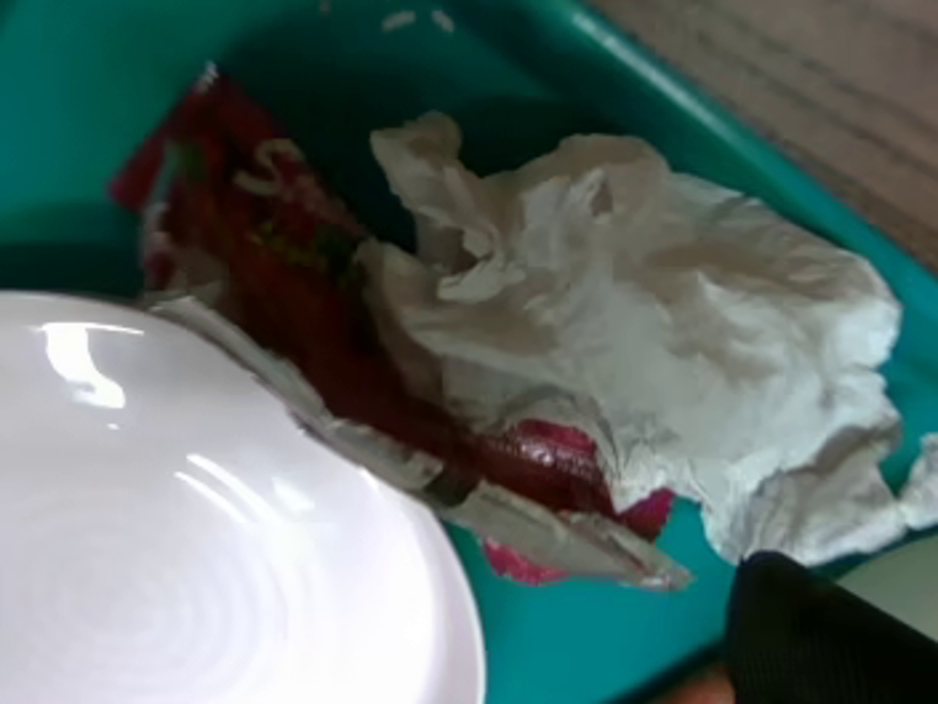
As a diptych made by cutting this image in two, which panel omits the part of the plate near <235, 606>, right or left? right
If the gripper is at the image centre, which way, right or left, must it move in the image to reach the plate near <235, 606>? left
